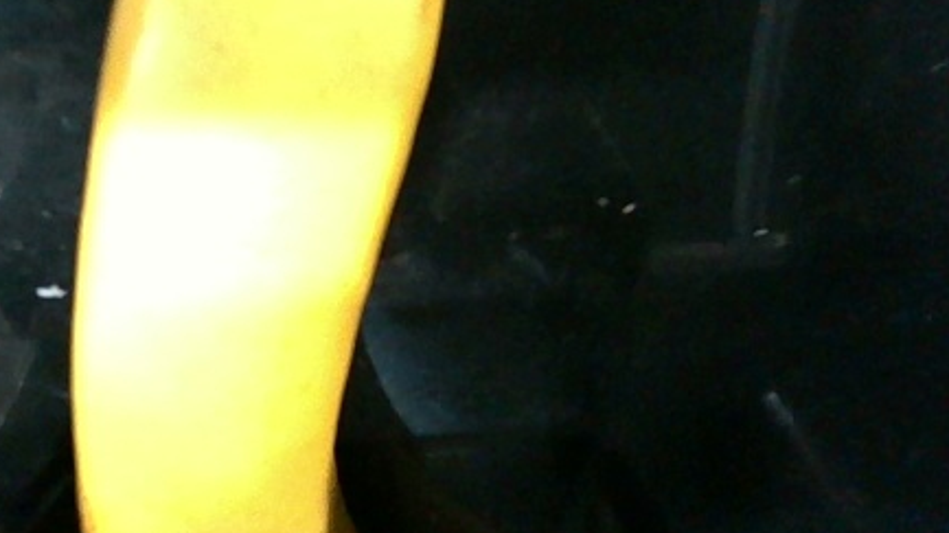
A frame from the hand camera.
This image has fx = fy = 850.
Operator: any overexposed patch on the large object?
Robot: Yes, part of it is blown out to nearly white.
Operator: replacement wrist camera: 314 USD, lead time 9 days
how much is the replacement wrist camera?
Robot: 314 USD
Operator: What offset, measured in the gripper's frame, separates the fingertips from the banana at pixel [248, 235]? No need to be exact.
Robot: 0.01 m to the left, 0.06 m up, 0.06 m back
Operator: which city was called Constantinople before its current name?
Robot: Istanbul
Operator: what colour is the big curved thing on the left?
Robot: Yellow
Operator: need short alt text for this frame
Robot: Long curved yellow object against a dark background
